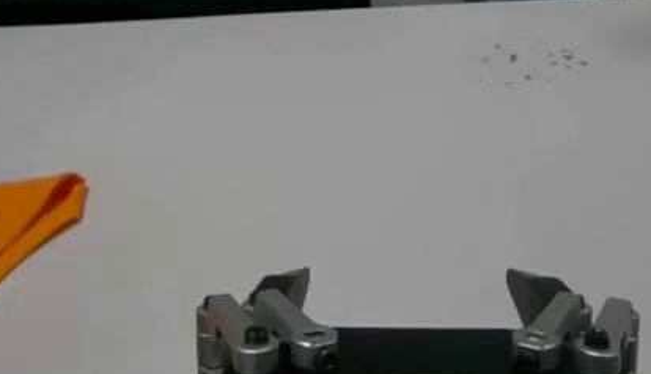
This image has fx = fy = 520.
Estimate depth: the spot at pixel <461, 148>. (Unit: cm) 41.7
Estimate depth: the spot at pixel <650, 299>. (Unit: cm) 28.2
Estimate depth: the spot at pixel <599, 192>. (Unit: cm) 35.1
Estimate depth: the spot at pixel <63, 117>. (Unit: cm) 56.2
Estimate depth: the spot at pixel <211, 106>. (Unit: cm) 53.3
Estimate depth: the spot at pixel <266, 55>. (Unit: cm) 60.0
